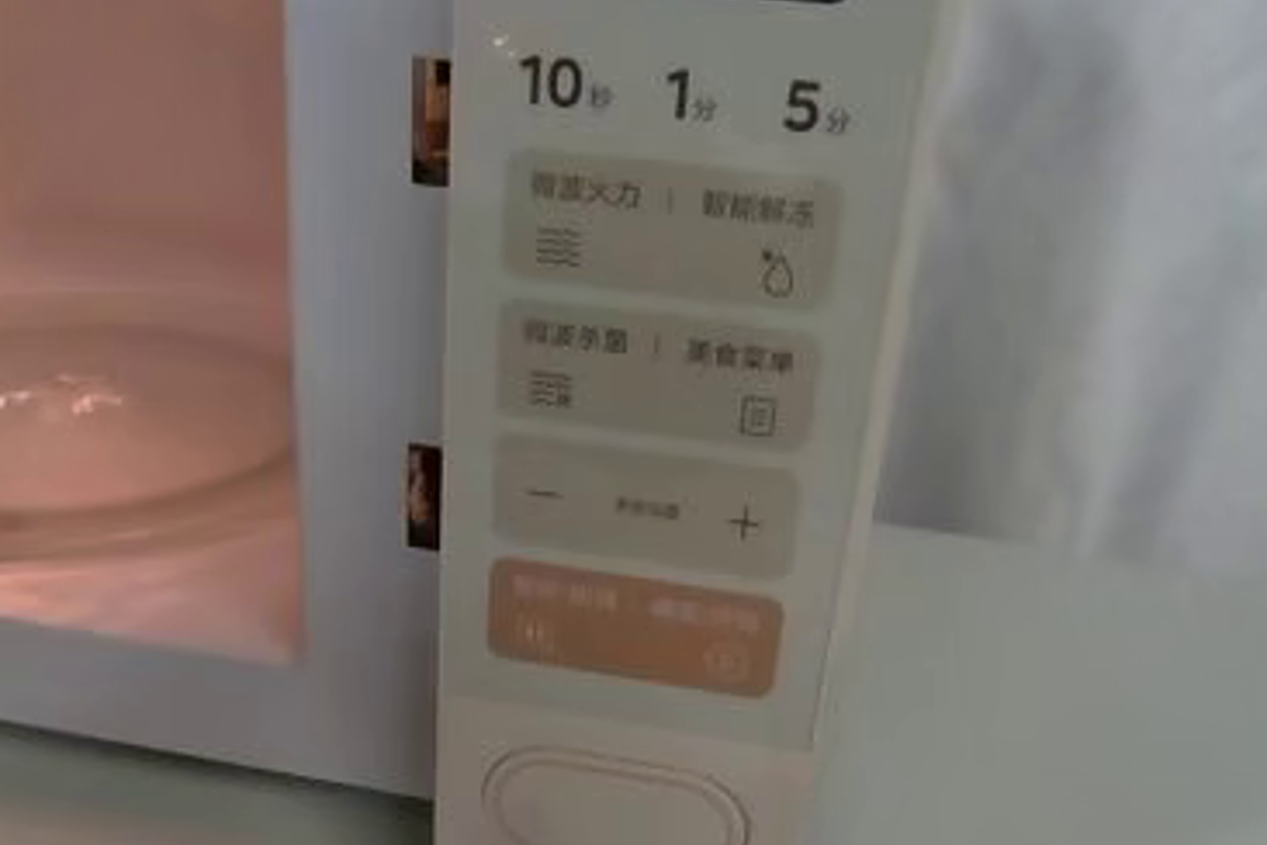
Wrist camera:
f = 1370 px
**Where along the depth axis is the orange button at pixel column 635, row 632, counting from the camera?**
Looks like 273 millimeters.

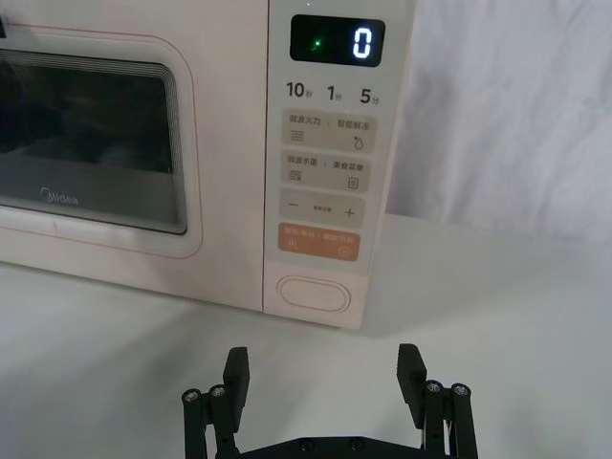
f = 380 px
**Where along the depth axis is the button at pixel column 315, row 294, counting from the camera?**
Looks like 292 millimeters.

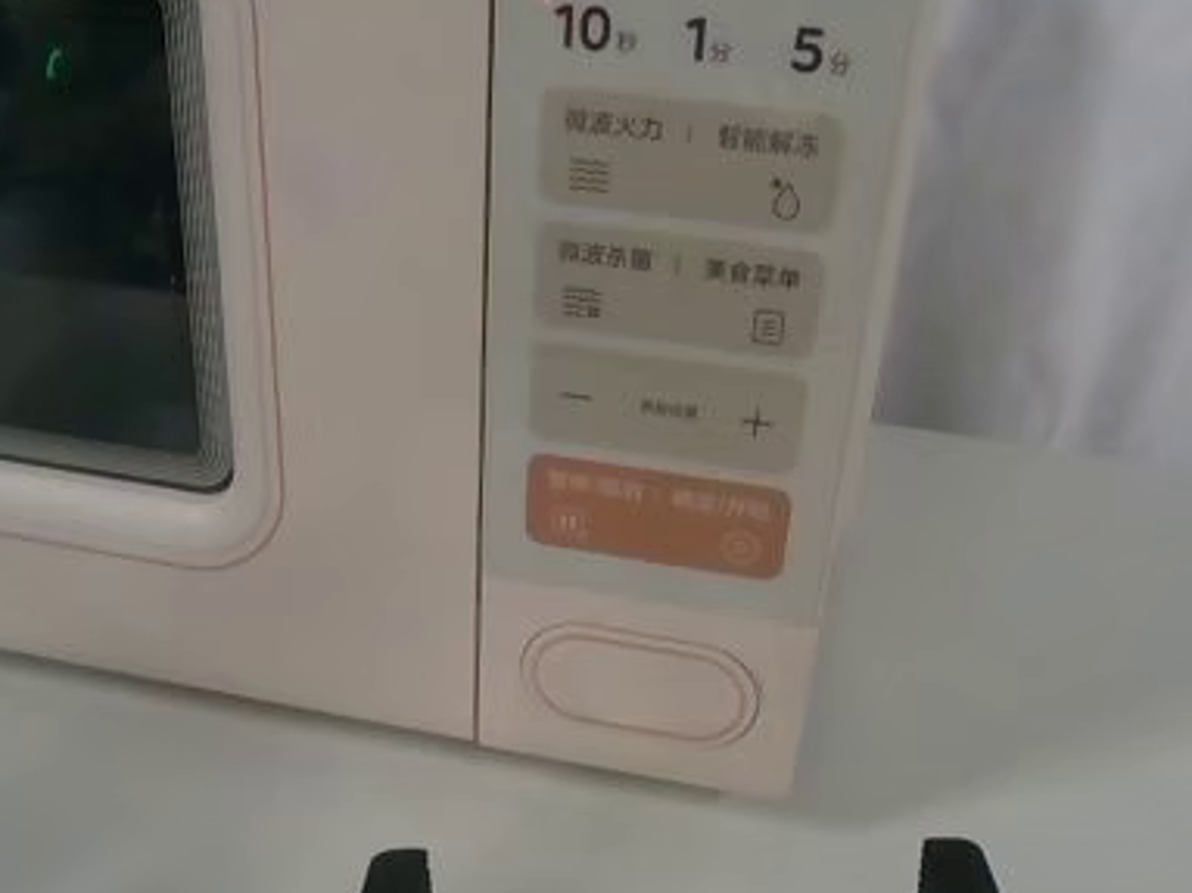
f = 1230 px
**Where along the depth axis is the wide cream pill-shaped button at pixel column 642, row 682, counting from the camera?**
Looks like 294 millimeters.

